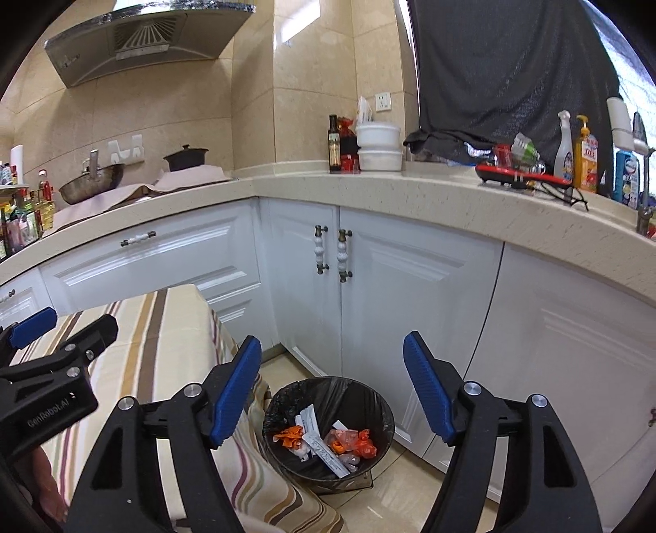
What's the z-distance of the point at <278, 432> from the camera?
1: 18.3 inches
2: 8.8 inches
1: 18.3 inches
I'd like the distance from the camera to the bin @ <328, 435>.
1: 11.2 inches
2: 19.5 inches
2: 19.5 inches
How far does the bin @ <328, 435> sit from the counter @ <410, 193>?
1: 64.3 inches
2: 30.2 inches
3: 20.7 inches
4: 44.1 inches
3: 20.7 inches
Work out which of the counter @ <410, 193> and the point at <337, 92> is closer to the camera.
1: the counter @ <410, 193>
2: the point at <337, 92>
1: the counter @ <410, 193>
Please tell me whether the point at <543, 226> or the point at <513, 105> is farther from the camera.
1: the point at <513, 105>
2: the point at <543, 226>
1: the point at <513, 105>
checking depth order, the point at <170, 463> or the point at <365, 342> nearer the camera?
1: the point at <170, 463>
2: the point at <365, 342>
1: the point at <170, 463>
